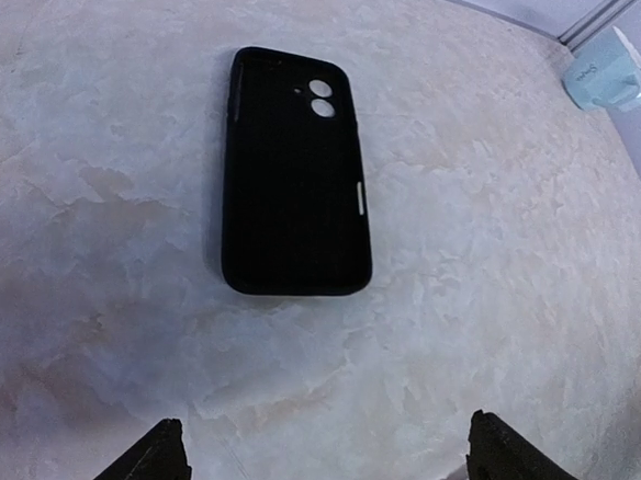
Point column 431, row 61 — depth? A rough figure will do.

Approximately 31 centimeters.

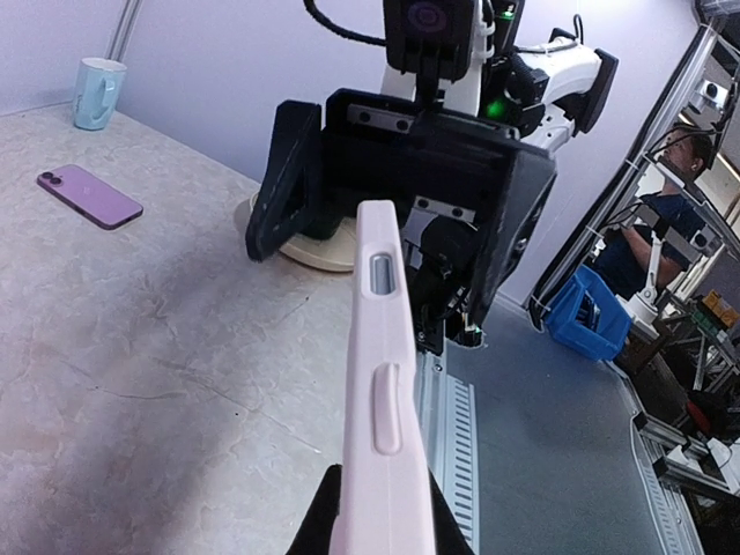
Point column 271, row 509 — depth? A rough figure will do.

Approximately 25 centimeters.

